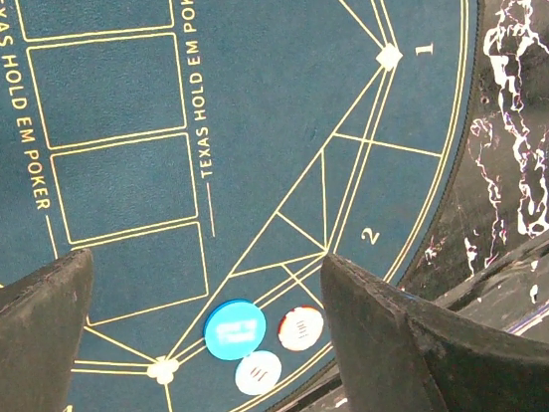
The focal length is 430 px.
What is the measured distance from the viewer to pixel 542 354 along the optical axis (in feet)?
0.227

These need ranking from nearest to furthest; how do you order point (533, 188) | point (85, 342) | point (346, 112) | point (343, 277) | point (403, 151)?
1. point (343, 277)
2. point (85, 342)
3. point (346, 112)
4. point (403, 151)
5. point (533, 188)

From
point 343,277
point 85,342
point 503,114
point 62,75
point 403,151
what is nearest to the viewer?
point 343,277

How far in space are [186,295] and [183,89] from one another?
0.483 feet

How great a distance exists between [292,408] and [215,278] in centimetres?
17.0

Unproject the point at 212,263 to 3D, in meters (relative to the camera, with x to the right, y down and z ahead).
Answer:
(-0.047, 0.042, 0.316)

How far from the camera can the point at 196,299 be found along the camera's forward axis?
317mm

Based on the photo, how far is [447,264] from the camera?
429 mm

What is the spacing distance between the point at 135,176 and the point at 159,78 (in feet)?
0.214

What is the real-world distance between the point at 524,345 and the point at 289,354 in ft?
1.015

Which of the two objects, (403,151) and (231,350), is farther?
(403,151)

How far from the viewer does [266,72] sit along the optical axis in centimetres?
29.7

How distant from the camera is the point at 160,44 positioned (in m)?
0.261

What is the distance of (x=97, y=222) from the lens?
10.67 inches

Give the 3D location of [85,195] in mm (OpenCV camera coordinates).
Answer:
(-122, -7, 263)

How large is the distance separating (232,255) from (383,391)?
8.99 inches

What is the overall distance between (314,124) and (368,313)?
0.759 feet

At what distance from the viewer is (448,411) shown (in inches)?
2.95

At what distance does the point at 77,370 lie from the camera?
0.290 meters

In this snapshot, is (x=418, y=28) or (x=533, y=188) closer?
(x=418, y=28)

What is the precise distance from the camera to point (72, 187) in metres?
0.258

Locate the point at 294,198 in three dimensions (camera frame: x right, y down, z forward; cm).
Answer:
(1.4, -0.6, 33.3)

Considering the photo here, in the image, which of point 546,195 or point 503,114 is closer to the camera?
point 503,114
